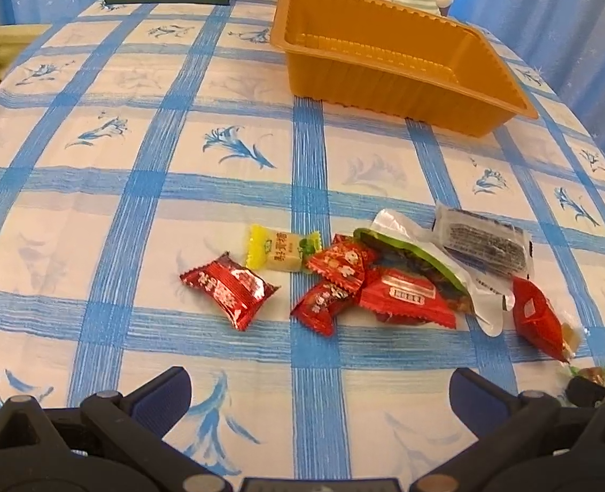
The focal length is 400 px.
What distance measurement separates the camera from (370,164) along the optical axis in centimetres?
32.8

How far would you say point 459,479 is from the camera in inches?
2.25

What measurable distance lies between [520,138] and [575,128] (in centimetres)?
18.4

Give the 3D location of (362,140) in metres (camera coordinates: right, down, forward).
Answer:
(0.053, -0.095, 0.348)

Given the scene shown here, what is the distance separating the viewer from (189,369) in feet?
0.64

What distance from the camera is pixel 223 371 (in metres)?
0.20

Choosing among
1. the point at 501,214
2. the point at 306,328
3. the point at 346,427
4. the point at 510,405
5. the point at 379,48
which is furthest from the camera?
the point at 379,48

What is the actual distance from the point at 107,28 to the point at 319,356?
1.607 ft

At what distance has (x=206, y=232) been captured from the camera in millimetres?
254

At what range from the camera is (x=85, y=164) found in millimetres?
274

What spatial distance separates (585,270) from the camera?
0.991 feet

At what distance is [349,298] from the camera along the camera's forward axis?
0.22 meters

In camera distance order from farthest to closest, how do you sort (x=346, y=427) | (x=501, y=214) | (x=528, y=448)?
1. (x=501, y=214)
2. (x=346, y=427)
3. (x=528, y=448)

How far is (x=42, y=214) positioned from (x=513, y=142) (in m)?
0.47

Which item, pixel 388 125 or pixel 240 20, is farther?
pixel 240 20

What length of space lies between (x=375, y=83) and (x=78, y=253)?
0.28m

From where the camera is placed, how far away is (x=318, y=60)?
319mm

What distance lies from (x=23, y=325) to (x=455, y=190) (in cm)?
34.3

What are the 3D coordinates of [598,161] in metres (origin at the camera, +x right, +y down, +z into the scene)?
(0.427, -0.133, 0.455)

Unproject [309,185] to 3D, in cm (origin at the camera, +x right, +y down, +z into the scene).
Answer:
(0.5, -4.5, 29.8)

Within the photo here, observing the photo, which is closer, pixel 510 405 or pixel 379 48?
pixel 510 405

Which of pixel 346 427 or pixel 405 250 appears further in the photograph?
pixel 405 250

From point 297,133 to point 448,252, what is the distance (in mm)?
161
